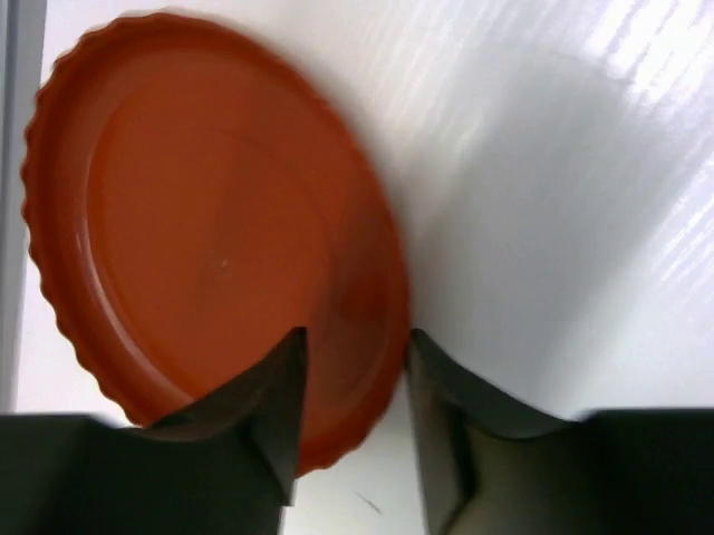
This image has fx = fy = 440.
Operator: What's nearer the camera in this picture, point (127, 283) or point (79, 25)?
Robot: Point (79, 25)
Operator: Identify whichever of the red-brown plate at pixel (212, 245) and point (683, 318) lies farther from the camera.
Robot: The red-brown plate at pixel (212, 245)
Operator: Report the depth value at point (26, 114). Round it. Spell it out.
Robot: Twenty centimetres
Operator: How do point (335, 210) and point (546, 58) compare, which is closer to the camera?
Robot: Point (546, 58)
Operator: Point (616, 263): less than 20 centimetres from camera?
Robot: Yes
